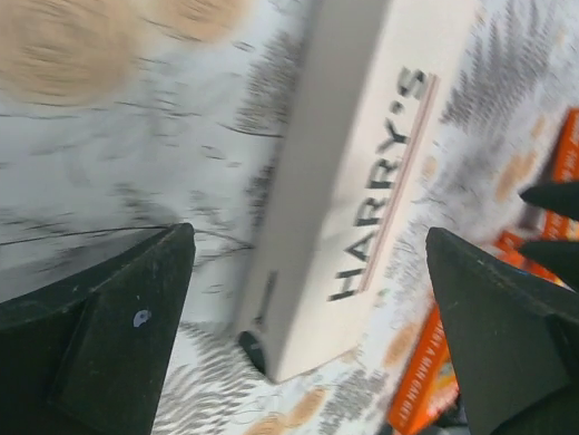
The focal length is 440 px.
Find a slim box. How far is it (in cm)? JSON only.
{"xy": [394, 18], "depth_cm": 14.0}
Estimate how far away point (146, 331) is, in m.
0.109
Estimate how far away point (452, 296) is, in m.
0.123
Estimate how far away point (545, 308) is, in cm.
7.9
